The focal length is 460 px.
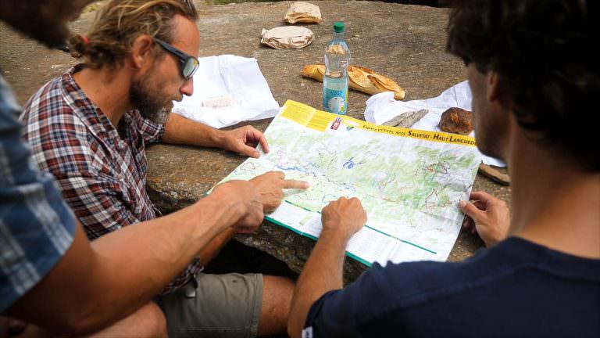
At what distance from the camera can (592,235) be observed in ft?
2.66

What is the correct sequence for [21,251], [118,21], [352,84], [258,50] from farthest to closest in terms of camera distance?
[258,50] → [352,84] → [118,21] → [21,251]

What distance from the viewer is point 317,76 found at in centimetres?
267

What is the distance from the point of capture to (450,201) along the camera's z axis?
1.61m

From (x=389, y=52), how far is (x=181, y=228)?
225 centimetres

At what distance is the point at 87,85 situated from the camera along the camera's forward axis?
1646 millimetres

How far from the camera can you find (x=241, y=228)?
1.62 m

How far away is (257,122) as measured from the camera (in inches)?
89.0

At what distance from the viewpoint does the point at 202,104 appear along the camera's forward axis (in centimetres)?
238

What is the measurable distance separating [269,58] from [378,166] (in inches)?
61.3

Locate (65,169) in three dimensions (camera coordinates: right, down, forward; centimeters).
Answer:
(-72, 0, 143)

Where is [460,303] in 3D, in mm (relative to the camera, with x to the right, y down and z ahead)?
(284, 237, 819)

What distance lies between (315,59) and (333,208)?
5.63 ft

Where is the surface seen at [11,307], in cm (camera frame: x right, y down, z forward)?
(-55, 27, 89)

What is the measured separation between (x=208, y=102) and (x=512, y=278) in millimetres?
1852

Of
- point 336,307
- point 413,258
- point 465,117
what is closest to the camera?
point 336,307

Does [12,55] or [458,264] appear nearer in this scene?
[458,264]

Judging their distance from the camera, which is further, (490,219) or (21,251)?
(490,219)

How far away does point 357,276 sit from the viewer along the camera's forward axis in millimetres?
1512

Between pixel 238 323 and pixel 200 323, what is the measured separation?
0.15 meters

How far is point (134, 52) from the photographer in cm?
170

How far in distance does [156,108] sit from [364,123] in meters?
0.88

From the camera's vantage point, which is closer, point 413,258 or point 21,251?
point 21,251
